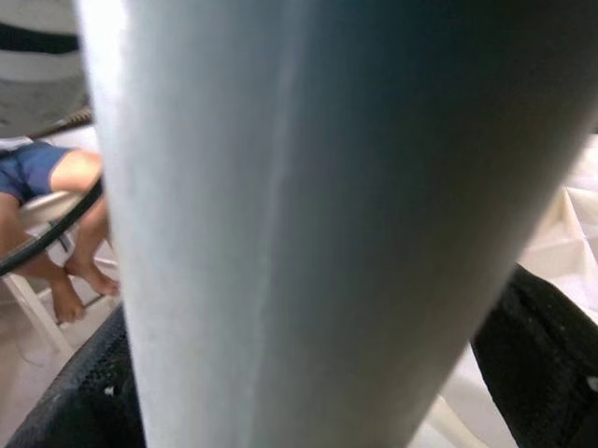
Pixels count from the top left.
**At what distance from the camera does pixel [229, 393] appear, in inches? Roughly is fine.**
2in

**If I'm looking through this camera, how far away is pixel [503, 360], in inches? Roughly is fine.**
3in

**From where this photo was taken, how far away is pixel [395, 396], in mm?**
61mm

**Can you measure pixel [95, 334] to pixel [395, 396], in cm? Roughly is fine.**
6cm

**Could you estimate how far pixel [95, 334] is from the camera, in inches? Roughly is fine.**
3in

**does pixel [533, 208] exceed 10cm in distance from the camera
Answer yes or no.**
no

